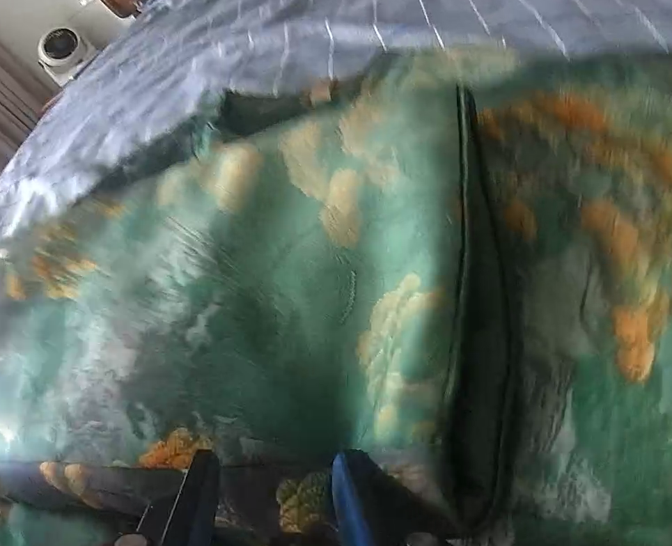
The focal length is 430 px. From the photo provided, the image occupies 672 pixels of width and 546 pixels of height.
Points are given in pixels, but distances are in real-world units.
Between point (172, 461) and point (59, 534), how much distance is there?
0.294 ft

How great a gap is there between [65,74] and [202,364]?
205.5 cm

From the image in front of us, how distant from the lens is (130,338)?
0.468 feet

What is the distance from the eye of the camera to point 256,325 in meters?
0.13

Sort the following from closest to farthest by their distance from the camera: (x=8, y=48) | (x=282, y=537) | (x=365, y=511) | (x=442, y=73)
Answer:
(x=365, y=511), (x=282, y=537), (x=442, y=73), (x=8, y=48)

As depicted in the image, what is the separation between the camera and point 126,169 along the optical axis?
0.27 m

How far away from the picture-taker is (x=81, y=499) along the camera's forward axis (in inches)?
5.00

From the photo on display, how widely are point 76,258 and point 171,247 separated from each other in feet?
0.21

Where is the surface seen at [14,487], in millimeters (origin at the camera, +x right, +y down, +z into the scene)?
(-151, 96, 142)

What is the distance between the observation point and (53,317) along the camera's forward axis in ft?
0.56

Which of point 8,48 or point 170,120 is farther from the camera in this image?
point 8,48

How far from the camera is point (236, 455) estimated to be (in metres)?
0.12

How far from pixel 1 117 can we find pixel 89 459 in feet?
7.29

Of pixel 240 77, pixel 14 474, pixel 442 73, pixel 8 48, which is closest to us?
pixel 14 474

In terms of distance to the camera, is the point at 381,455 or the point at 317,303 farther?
the point at 317,303

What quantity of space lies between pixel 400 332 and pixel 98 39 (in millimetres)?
2182

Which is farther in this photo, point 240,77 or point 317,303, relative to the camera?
point 240,77

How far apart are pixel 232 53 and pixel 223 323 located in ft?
1.31

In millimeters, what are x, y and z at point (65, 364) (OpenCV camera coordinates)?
(-112, 35, 151)

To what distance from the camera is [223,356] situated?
0.425 ft

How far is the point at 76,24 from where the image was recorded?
1.51 metres

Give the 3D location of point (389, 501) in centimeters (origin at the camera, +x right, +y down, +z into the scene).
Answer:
(1.3, 4.8, 8.2)

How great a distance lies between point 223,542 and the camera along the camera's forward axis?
0.369 feet
